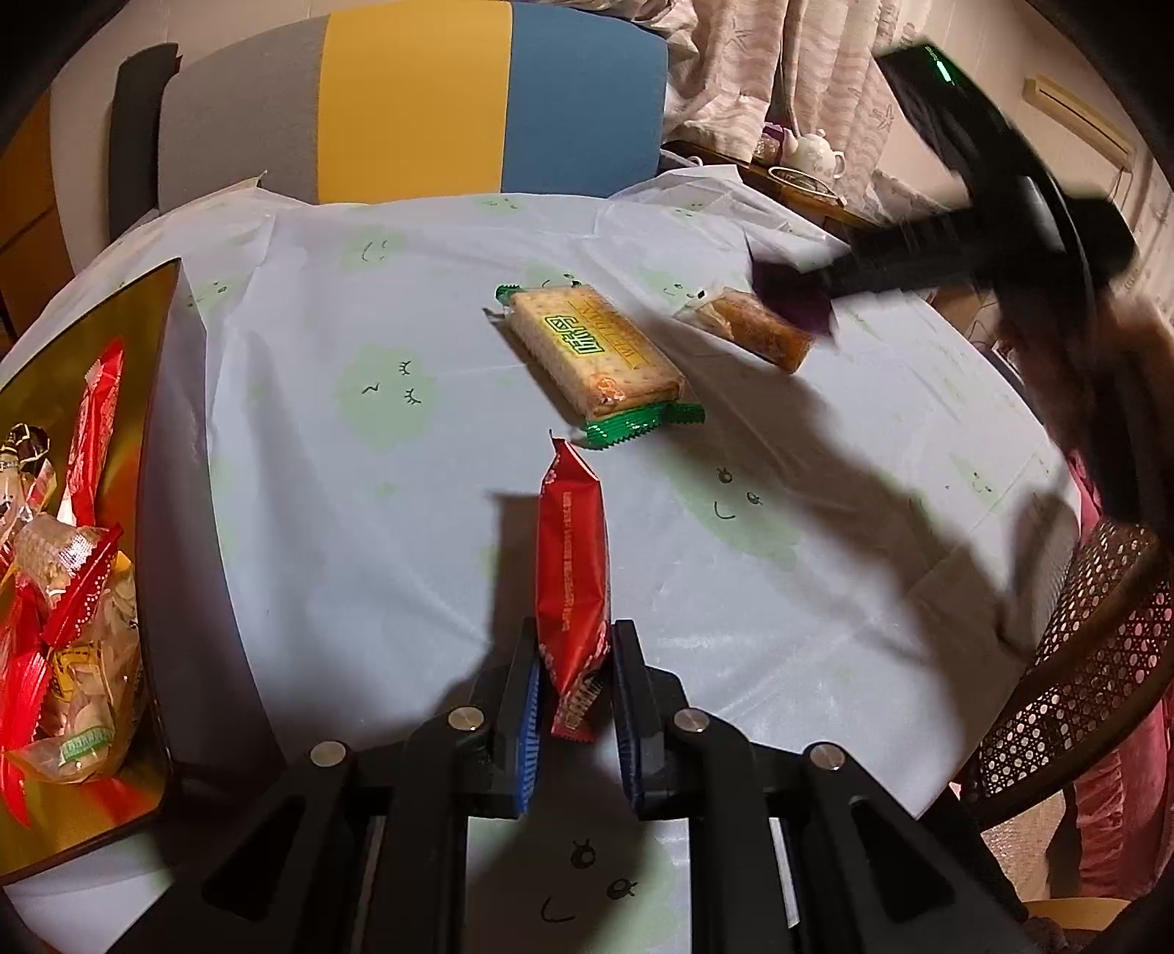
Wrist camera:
Width of the small red packet seen at (572,594) please.
Approx. 1.8 cm
Compute the depth of the small red packet seen at (572,594) in camera coordinates.
Approx. 10.9 cm
